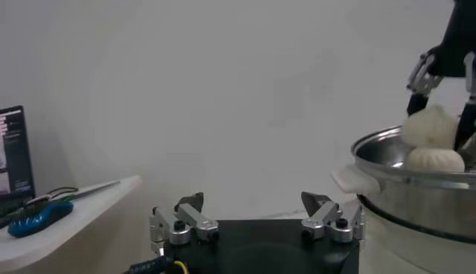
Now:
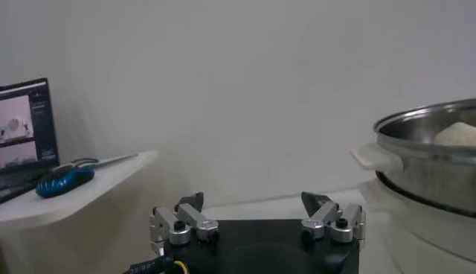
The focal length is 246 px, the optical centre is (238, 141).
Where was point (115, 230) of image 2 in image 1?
[96, 261]
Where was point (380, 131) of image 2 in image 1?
[357, 154]
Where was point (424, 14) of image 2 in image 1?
[389, 40]
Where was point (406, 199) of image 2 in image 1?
[385, 220]
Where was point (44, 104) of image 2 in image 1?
[19, 133]
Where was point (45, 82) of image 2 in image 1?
[20, 110]
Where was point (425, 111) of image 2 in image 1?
[397, 131]
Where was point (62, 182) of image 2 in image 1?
[37, 219]
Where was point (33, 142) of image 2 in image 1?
[5, 173]
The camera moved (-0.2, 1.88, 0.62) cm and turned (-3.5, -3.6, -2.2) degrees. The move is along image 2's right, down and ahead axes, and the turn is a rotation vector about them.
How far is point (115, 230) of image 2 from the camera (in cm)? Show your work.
In image 1: (96, 261)
Lens distortion: small
With the camera's turn undone = (96, 261) rotated by (3.5, 3.6, 2.2) degrees = (115, 234)
Shift in y = 234 - 230 = 4 px, too small to triangulate
Depth ≈ 83.3 cm
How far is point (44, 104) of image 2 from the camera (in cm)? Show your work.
In image 1: (19, 133)
Lens distortion: small
With the camera's turn undone = (19, 133) rotated by (3.5, 3.6, 2.2) degrees = (45, 111)
Shift in y = 111 - 104 = 7 px, too small to triangulate
Depth ≈ 69.6 cm
